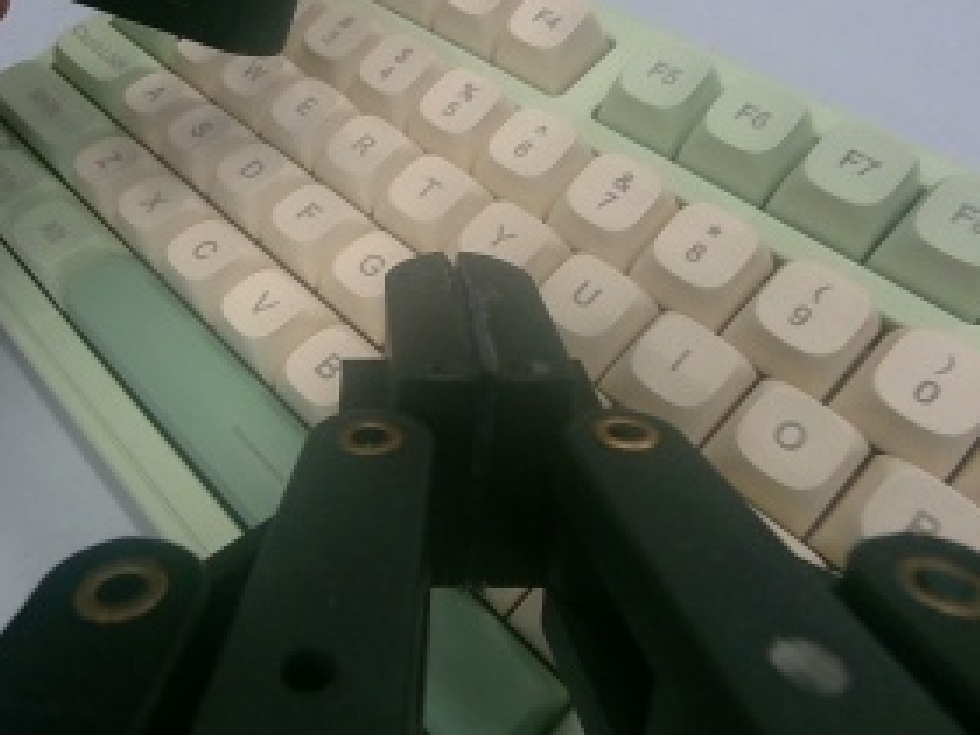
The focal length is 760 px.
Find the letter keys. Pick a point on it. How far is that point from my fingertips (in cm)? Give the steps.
Where the fingertips would meet: pixel (458, 369), depth ≈ 11.2 cm
Letter keys: pixel (358, 183), depth ≈ 15.2 cm
Forward = object depth - fingertip depth = 15.2 - 11.2 = 4.0 cm
Right of the fingertips ≈ -1.7 cm
Down from the fingertips ≈ -3.5 cm
Straight-line distance = √(forward² + right² + down²) = √(4.0² + (-1.7)² + (-3.5)²) = 5.6 cm
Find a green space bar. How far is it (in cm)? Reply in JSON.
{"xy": [166, 362], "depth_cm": 13.8}
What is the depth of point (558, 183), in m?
0.140
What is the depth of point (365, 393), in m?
0.087
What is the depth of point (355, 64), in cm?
16.7
